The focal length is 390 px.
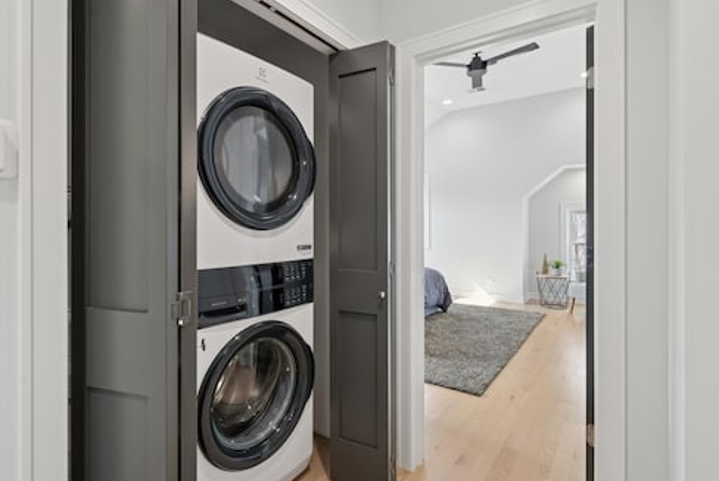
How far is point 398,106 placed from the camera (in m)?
1.99

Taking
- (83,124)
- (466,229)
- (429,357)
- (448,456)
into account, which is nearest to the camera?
(83,124)

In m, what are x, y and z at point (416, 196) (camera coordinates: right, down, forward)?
(0.30, -0.23, 2.06)

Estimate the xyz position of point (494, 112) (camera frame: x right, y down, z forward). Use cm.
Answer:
(222, -211, 646)

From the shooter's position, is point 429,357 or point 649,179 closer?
point 649,179

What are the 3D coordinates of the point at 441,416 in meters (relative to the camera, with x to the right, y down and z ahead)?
(0.54, 1.16, 2.64)

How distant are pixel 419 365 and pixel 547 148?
5141mm

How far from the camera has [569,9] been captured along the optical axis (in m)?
1.60

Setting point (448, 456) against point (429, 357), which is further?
point (429, 357)

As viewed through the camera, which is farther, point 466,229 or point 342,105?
point 466,229

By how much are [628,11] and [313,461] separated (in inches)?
99.2

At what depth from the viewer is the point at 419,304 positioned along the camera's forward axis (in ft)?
7.02

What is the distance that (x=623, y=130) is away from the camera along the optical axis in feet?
4.94

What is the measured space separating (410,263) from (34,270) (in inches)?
60.8

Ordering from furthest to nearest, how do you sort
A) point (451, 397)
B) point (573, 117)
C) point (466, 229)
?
point (466, 229) > point (573, 117) > point (451, 397)

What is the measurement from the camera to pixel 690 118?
1.04m

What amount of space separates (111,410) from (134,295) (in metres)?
0.29

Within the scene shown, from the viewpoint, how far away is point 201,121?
1.34 metres

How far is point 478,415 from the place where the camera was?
104 inches

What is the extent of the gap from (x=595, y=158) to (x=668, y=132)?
0.24 metres

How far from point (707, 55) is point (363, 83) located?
1.23 m

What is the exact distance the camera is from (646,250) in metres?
1.49

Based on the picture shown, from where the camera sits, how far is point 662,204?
4.78 feet
